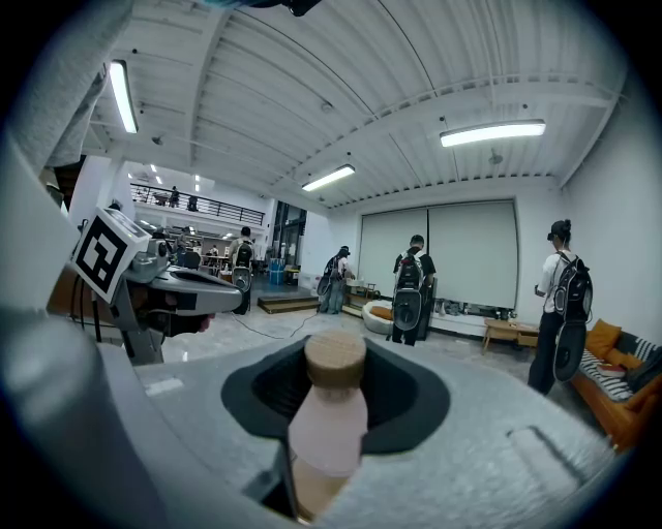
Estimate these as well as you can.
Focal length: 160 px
- I want the one farther from the camera, the surface at (286,211) or the surface at (447,190).
= surface at (286,211)
- I want the one farther from the camera, the surface at (437,259) or the surface at (394,122).
= surface at (437,259)
- I want the one farther from the camera, the surface at (387,194) or the surface at (257,231).
= surface at (257,231)
- Can you tell how far the surface at (471,268) is from the camera, in feet? Just the number.
= 8.1
- If I drew a straight line from the surface at (471,268) to the surface at (437,259), how long would it be, in feet? Just the number.
= 2.4
